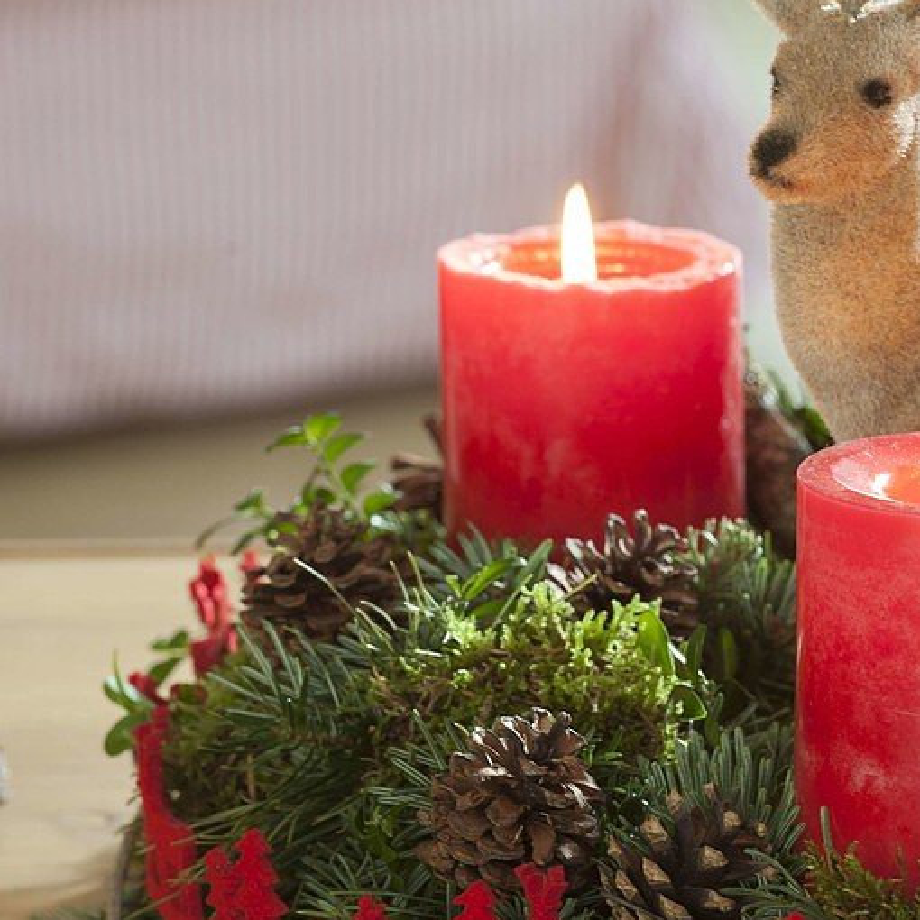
* **the pine cone at (513, 805) camera distance (inches):** 30.6
* **point (801, 910) depth (from camera) (inches):** 30.3
* **point (58, 588) observed depth (inches):** 44.3
* **point (533, 639) camera depth (inches):** 33.1
* **sensor-to-point (186, 751) distance (inches):** 34.6
* **direct distance point (186, 751)–the pine cone at (513, 805) (inches):** 5.1
